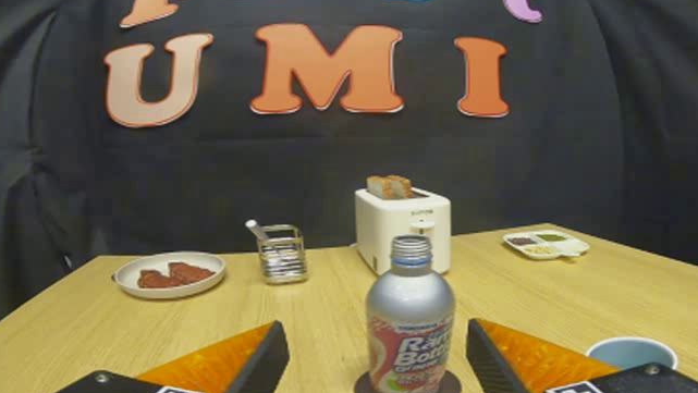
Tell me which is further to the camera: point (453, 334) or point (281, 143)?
point (281, 143)

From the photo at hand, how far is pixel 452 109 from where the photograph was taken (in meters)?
0.791

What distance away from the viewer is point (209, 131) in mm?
754

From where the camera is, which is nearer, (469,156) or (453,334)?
(453,334)

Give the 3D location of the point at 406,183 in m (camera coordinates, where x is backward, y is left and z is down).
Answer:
(-0.630, -0.103, -0.027)

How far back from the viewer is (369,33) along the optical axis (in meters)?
0.748

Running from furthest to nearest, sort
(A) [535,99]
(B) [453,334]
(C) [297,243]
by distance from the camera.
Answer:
(A) [535,99]
(C) [297,243]
(B) [453,334]

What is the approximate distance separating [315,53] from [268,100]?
16.1 cm

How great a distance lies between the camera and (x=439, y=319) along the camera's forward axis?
0.737 ft

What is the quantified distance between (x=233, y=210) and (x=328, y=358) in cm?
53.4

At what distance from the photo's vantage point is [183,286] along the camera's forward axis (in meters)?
0.481

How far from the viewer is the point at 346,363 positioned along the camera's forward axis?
32.8cm

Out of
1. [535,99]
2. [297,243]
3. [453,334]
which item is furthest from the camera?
[535,99]

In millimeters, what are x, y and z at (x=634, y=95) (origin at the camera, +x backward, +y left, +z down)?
(-776, -852, -359)

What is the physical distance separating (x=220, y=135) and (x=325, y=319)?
53.6 cm

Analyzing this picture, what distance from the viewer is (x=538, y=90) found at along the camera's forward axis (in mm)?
806

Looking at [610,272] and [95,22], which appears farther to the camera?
[95,22]

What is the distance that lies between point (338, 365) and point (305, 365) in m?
0.034

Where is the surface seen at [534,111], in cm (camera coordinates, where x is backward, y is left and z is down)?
(-81.1, -47.6, -25.6)

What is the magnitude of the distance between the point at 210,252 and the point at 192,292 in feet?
1.053

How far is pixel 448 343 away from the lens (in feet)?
0.792

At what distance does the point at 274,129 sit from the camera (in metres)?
0.766

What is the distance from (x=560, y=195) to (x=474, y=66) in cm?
45.6
